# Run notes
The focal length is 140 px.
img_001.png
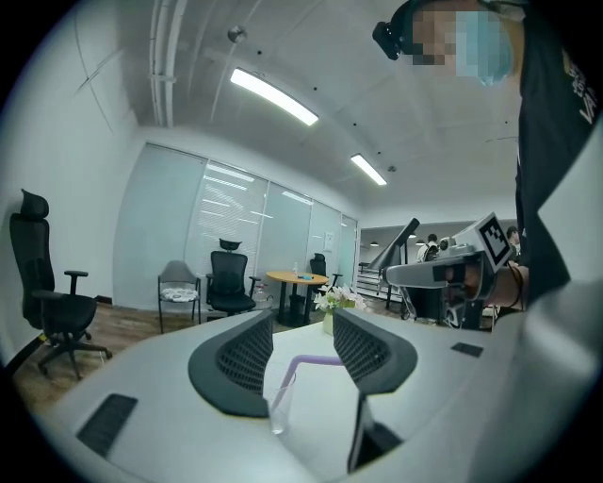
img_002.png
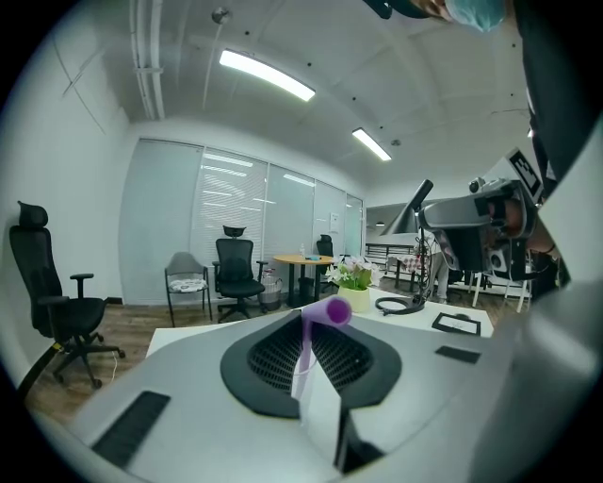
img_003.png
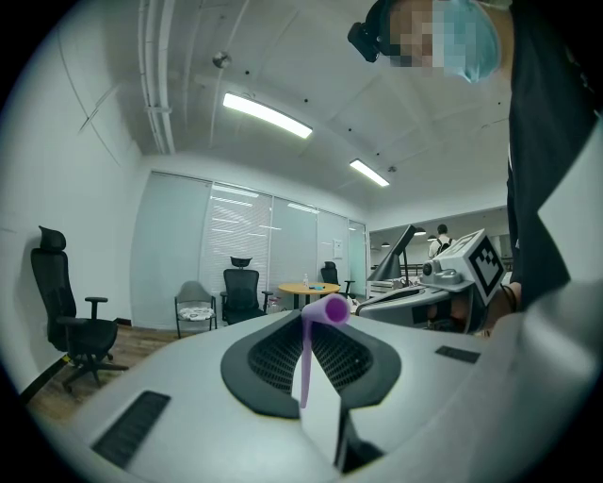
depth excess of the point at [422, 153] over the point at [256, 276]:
0.42 meters
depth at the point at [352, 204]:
4.07 meters
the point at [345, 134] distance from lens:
2.49 meters
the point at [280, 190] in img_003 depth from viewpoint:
2.79 meters
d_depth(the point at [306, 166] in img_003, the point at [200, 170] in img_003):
1.26 meters
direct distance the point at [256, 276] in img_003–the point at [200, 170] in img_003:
2.05 meters
